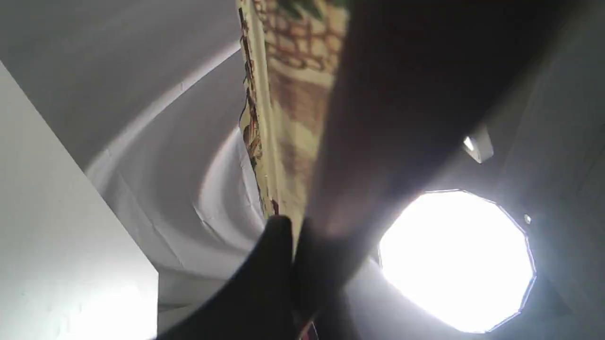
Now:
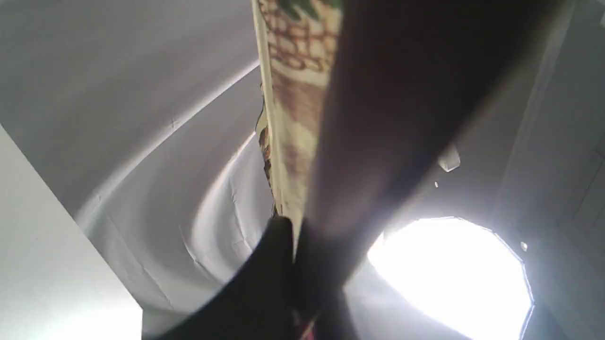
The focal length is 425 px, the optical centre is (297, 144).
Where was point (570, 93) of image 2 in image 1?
[586, 67]
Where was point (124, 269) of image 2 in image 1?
[134, 226]
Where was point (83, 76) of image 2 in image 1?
[95, 33]
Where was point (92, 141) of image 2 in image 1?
[104, 100]
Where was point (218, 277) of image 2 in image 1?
[225, 238]
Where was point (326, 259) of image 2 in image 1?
on the gripper
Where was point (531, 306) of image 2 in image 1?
[533, 277]
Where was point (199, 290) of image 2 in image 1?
[207, 249]
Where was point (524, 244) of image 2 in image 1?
[528, 217]
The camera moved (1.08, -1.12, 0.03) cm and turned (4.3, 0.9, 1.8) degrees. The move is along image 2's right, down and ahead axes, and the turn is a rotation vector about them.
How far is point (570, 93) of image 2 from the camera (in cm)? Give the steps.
Same point in image 1: (586, 67)
Lens distortion: small
With the camera's turn undone = (586, 67) rotated by (-4.3, -0.9, -1.8) degrees = (571, 91)
Disparity in y = 91 - 93 = -2 px, too small to triangulate
Depth by eye ≈ 261.7 cm
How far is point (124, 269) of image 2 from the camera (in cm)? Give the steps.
Same point in image 1: (134, 226)
Lens distortion: small
With the camera's turn undone = (134, 226) rotated by (-4.3, -0.9, -1.8) degrees = (126, 266)
Disparity in y = 266 - 269 = -3 px, too small to triangulate
Depth by eye ≈ 168.4 cm
